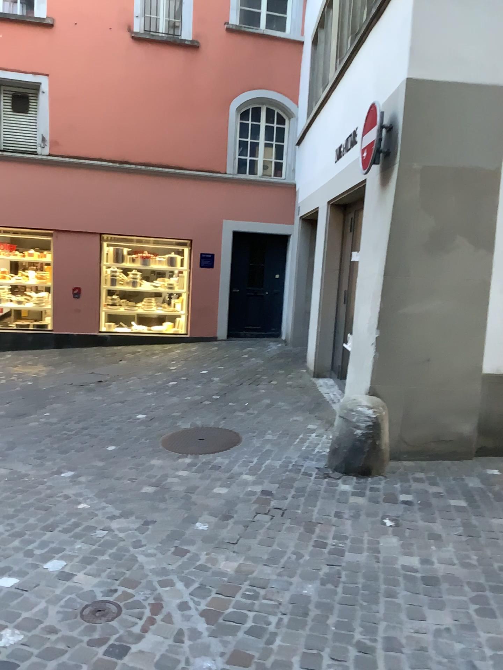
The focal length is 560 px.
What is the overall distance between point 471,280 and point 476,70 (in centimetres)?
155

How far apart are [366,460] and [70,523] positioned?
82.9 inches

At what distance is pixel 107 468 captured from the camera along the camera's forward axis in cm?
419

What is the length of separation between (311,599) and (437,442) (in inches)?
88.7

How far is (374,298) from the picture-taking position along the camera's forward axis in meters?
4.30

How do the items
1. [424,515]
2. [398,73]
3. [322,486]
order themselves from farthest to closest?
[398,73] > [322,486] > [424,515]

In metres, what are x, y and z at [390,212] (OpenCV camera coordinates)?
(1.07, -0.88, 4.28)

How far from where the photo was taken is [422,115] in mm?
4191

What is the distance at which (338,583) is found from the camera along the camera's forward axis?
8.79ft

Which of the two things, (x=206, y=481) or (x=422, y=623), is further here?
(x=206, y=481)

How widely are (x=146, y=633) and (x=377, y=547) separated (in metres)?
1.36

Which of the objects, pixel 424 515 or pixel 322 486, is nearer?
pixel 424 515

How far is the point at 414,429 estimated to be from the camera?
4402 mm

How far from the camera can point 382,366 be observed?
4.35 metres

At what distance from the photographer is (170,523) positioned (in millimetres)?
3307

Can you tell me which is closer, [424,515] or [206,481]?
[424,515]

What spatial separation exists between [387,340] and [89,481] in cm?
244

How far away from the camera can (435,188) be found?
4258mm

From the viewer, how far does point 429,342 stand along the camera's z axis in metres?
4.35

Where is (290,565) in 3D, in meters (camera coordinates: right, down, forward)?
(0.21, 1.21, 2.86)

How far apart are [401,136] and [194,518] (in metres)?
3.11

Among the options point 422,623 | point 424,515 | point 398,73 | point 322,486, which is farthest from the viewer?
point 398,73

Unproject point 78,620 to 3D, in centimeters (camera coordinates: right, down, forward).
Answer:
(-72, 122, 233)
